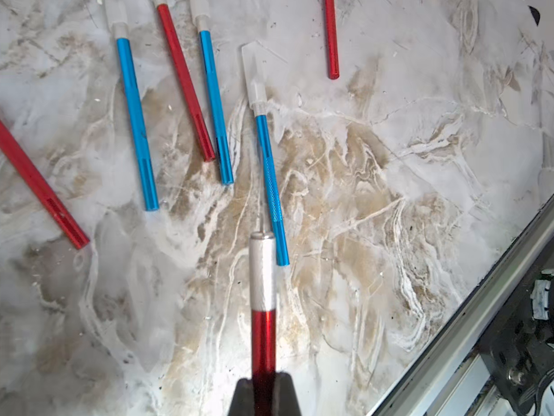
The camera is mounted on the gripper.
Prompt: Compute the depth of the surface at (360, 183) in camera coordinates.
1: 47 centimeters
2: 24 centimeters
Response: 2

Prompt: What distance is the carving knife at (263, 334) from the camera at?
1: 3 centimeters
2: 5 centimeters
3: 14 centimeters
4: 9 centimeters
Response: 4

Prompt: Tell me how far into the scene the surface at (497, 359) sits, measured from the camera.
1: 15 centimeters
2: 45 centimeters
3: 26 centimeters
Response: 3

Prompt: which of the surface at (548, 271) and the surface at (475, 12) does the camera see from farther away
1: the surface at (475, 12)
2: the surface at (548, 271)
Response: 1

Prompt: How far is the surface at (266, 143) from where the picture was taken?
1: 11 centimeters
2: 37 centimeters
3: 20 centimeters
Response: 3

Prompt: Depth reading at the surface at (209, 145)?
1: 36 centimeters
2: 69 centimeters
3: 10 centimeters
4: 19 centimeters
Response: 4

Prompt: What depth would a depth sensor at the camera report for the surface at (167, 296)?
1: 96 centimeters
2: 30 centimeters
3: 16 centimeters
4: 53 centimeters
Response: 3

